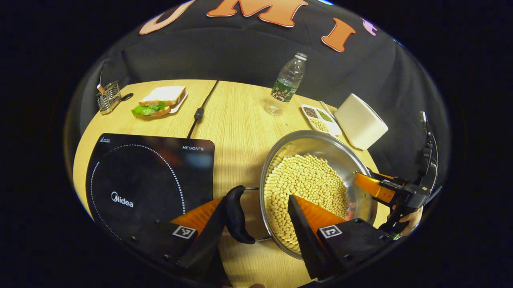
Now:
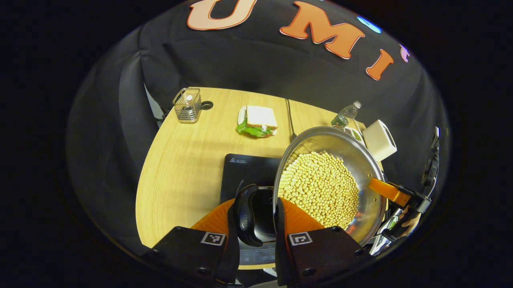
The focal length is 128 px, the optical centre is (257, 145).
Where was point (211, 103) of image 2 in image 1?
[132, 94]
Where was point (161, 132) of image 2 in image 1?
[91, 125]
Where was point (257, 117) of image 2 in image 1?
[157, 95]
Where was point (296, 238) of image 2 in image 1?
on the gripper
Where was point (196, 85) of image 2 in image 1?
[134, 82]
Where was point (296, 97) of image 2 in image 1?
[229, 75]
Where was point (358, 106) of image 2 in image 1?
[305, 59]
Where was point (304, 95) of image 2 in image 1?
[239, 72]
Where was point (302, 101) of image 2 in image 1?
[239, 80]
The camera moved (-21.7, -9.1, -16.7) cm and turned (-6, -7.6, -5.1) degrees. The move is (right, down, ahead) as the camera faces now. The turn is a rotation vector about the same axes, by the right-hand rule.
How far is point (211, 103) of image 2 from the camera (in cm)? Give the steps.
Same point in image 1: (132, 94)
Lens distortion: too large to triangulate
Depth by eye ≈ 45.3 cm
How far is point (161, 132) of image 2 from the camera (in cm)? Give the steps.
Same point in image 1: (91, 125)
Lens distortion: too large to triangulate
Depth by eye ≈ 33.6 cm
